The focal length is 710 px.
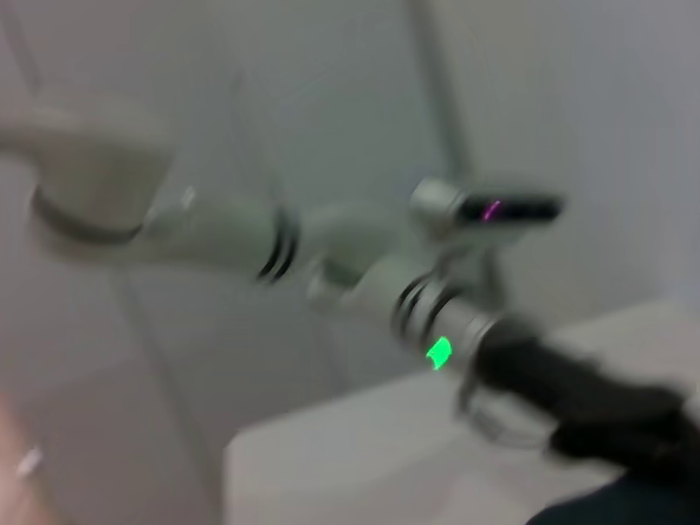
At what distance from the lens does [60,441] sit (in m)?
1.358

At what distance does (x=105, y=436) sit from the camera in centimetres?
137.2

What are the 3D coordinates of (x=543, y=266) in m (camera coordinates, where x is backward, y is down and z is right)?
(-1.143, 0.007, 0.310)

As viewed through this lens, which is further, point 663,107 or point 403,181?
point 403,181

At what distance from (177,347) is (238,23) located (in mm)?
586

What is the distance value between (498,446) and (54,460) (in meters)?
0.999

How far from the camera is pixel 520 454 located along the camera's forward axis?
2.168 feet

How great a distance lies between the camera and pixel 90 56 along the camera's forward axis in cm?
113.3

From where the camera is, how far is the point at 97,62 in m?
1.137

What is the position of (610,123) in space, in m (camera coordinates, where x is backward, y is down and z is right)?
(-0.820, -0.159, 0.299)

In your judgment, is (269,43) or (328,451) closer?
(328,451)

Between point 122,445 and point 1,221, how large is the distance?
47.5cm

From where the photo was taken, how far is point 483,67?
1.077 m

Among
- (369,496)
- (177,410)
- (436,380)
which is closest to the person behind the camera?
(369,496)

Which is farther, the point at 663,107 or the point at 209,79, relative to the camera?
the point at 209,79

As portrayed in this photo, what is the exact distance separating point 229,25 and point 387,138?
1.033 feet

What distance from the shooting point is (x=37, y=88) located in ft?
3.750

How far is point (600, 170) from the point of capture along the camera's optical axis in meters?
0.878

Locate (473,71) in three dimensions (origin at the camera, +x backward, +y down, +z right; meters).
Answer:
(-1.108, -0.296, 0.191)

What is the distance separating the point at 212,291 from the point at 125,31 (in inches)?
18.12

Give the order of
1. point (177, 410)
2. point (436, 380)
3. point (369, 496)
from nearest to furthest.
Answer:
point (369, 496) → point (436, 380) → point (177, 410)

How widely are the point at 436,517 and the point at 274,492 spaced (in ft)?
0.574

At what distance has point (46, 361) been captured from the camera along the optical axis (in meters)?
1.295
